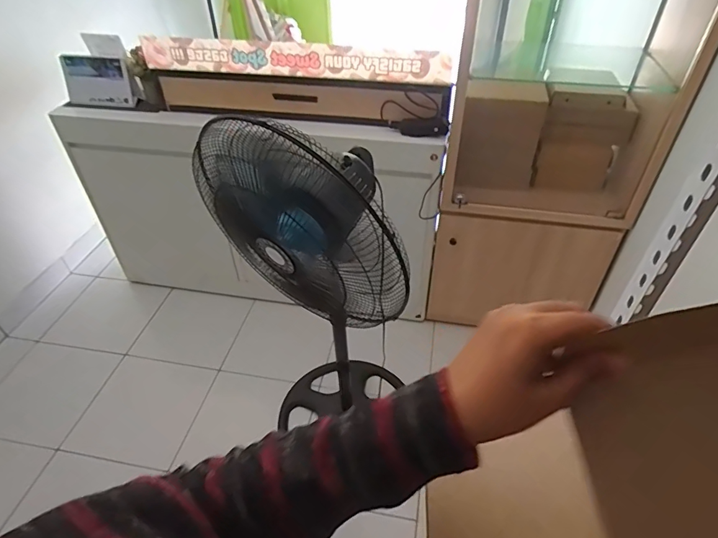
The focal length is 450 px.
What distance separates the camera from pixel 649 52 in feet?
4.56

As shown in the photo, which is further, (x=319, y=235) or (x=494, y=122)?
(x=494, y=122)

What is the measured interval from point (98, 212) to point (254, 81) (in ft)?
4.01

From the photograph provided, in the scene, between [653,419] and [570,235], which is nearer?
[653,419]

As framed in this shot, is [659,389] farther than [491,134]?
No

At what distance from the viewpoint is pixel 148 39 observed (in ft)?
4.81

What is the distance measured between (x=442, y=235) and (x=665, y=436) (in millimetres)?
1245

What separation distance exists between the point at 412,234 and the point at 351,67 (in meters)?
0.57

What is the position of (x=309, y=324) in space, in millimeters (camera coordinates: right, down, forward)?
(-219, 249, 2041)

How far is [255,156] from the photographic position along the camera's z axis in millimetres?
900

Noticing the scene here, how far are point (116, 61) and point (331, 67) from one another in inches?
29.65

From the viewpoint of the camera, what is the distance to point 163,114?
1.68 meters

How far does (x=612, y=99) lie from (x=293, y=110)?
97.4cm

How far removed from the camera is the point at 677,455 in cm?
34.1

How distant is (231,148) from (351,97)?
70.5 centimetres

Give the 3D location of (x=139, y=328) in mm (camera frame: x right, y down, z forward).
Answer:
(-932, 255, 1940)

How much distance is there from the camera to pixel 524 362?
26.9 cm

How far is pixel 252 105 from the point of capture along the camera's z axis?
155.1 centimetres

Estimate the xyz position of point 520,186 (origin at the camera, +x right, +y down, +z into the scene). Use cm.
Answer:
(53.5, -27.4, 150.3)

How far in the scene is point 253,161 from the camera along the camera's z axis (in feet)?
2.97

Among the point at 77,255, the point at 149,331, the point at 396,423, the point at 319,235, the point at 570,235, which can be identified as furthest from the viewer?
the point at 77,255

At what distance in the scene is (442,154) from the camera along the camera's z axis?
1.42 metres

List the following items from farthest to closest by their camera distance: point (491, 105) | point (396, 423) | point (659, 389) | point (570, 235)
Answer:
point (570, 235)
point (491, 105)
point (659, 389)
point (396, 423)
